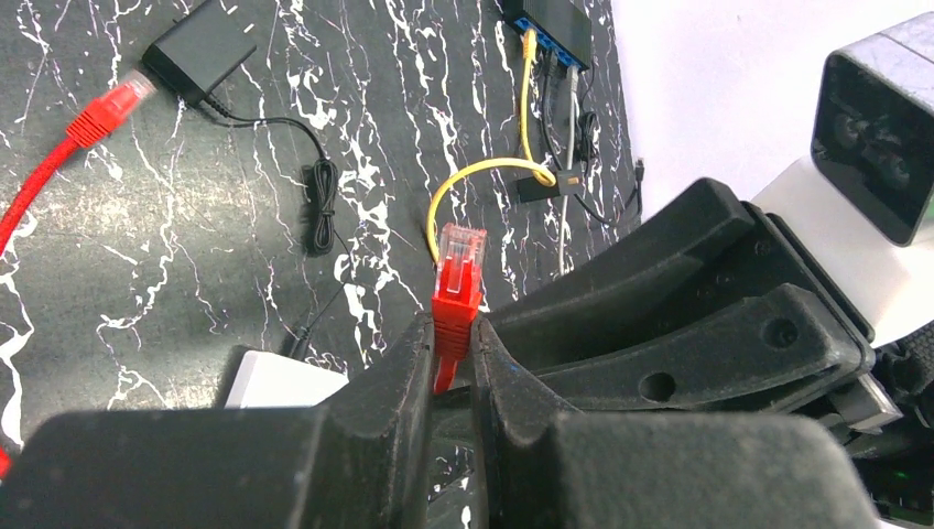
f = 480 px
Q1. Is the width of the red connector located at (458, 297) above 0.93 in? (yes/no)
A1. no

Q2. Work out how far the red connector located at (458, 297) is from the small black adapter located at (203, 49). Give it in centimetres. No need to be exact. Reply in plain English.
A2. A string stretched from the red connector located at (458, 297) to the small black adapter located at (203, 49) would measure 23 cm.

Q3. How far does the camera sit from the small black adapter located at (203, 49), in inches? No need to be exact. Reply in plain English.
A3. The small black adapter located at (203, 49) appears at a camera distance of 10 in.

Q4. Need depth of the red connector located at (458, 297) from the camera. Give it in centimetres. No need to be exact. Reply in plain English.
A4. From where the picture was taken, the red connector located at (458, 297) is about 14 cm away.

